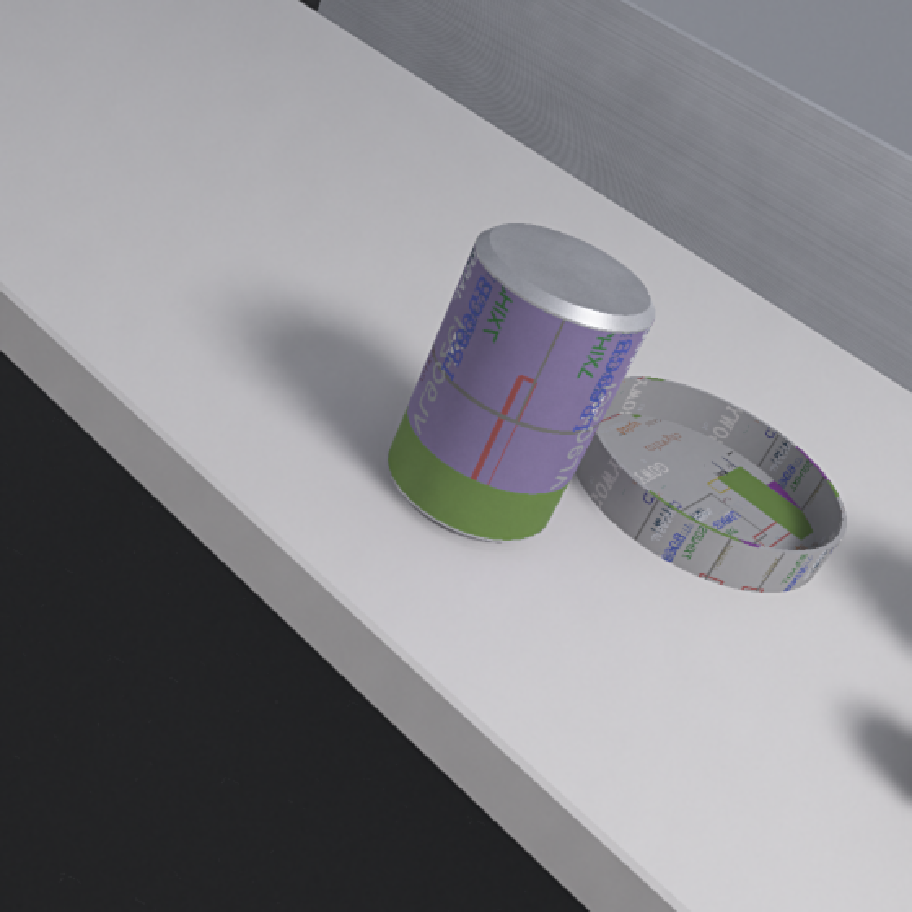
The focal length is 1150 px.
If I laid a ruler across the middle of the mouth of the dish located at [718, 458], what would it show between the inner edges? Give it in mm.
~129 mm

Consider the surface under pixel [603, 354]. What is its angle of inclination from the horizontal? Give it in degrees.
~90°

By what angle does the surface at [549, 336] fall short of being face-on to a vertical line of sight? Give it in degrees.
~90°

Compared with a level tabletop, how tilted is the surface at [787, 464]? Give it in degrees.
~89°

